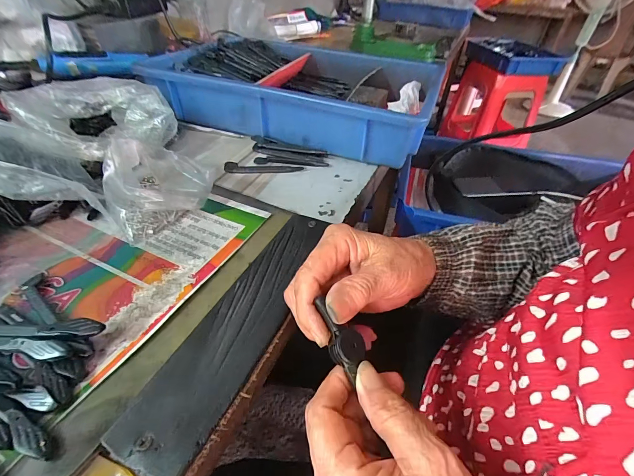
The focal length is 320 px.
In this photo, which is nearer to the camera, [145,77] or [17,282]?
[17,282]

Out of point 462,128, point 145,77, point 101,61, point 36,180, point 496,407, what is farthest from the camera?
point 462,128

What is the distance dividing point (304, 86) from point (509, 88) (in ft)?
4.572

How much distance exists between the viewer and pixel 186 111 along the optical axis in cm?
50.7

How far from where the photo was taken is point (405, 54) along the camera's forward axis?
3.055 ft

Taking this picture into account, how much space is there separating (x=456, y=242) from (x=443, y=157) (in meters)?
0.407

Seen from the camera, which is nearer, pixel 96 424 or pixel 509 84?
pixel 96 424

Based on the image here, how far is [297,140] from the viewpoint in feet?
1.503

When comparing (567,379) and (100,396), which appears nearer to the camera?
(567,379)

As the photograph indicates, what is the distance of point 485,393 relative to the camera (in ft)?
0.732

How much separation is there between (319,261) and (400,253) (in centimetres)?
6.1

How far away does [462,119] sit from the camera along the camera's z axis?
6.349ft

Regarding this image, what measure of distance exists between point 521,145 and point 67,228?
2022 millimetres

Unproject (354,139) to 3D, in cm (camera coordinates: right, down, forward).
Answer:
(4.9, -13.0, 41.5)

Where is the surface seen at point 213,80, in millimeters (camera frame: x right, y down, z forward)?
(-144, -220, 441)

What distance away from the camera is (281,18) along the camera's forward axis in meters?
1.209

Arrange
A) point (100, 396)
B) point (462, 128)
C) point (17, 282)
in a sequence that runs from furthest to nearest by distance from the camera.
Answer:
point (462, 128) > point (17, 282) > point (100, 396)

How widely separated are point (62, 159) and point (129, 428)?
28.9 cm

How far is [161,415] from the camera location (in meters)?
0.177

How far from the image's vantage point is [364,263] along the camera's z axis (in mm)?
214

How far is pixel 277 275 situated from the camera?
0.260 m

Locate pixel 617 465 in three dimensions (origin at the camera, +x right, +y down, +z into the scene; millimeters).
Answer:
(128, 97, 136)

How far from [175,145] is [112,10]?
45.4 centimetres
